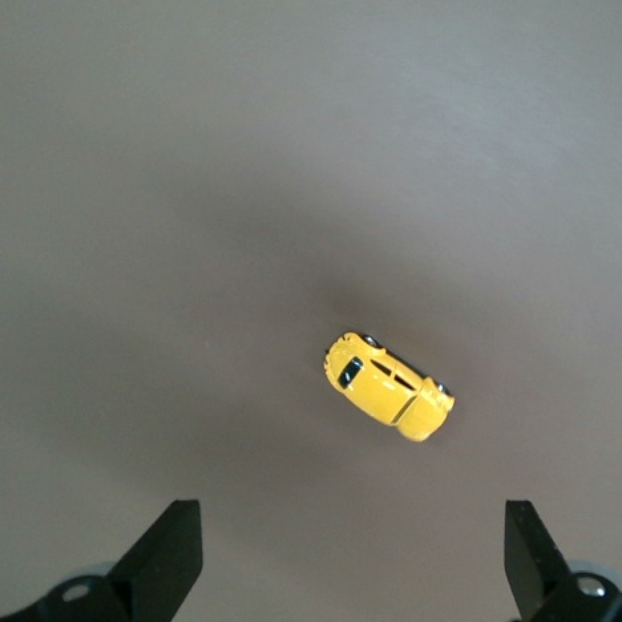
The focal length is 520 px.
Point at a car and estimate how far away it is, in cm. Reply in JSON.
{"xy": [388, 387], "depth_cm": 38.0}
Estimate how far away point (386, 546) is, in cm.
45.9
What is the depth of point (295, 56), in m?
0.356
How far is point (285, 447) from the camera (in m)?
0.438
